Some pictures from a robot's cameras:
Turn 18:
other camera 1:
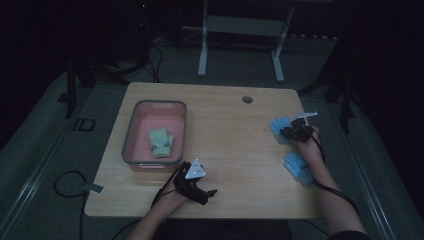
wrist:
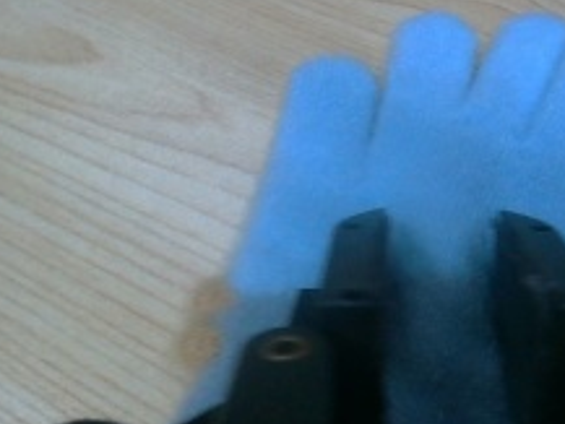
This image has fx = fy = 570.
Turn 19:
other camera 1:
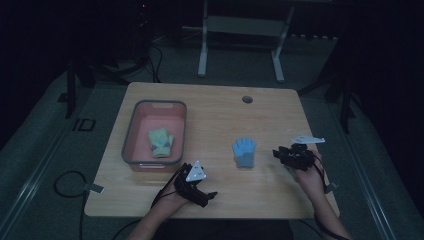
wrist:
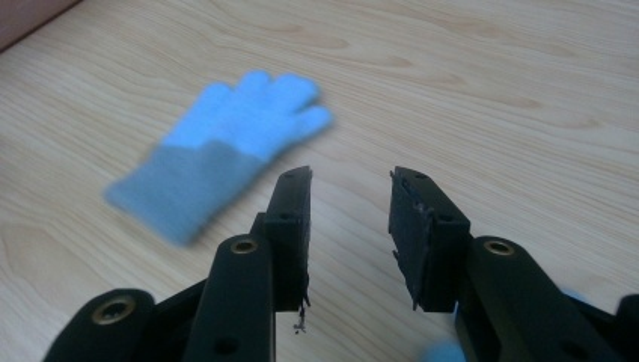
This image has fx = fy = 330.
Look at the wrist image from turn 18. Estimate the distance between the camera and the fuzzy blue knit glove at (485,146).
4.2 inches

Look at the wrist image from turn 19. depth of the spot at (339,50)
9.6 inches

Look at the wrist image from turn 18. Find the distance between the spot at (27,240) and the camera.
5.1 inches

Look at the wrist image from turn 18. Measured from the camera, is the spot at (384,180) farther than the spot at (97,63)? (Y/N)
N

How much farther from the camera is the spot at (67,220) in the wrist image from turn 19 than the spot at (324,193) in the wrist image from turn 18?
3.2 inches

